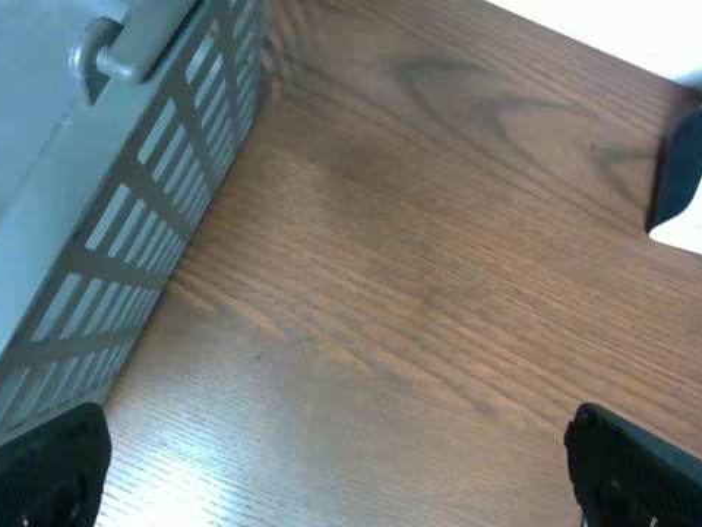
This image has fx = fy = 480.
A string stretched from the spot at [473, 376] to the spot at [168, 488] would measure 0.252 metres.
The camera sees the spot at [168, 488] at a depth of 0.351 metres.
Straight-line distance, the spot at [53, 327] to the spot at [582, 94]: 0.457 metres.
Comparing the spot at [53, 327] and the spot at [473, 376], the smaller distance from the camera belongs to the spot at [53, 327].
